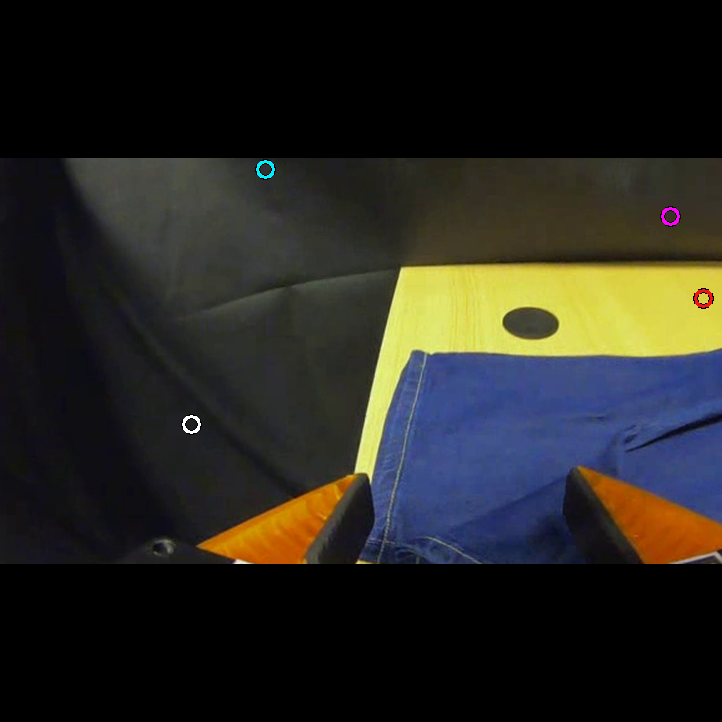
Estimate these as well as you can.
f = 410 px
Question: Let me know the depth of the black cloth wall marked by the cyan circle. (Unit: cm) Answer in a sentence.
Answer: It's about 37.4 cm away.

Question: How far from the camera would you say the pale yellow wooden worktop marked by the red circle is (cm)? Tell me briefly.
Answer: Roughly 31.6 cm from the viewpoint.

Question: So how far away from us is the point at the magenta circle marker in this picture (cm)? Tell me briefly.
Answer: Close to 33.4 cm.

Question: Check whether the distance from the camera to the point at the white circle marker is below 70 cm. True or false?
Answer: true

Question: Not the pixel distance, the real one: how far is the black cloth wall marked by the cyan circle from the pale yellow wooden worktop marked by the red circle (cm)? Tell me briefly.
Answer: About 51.4 cm.

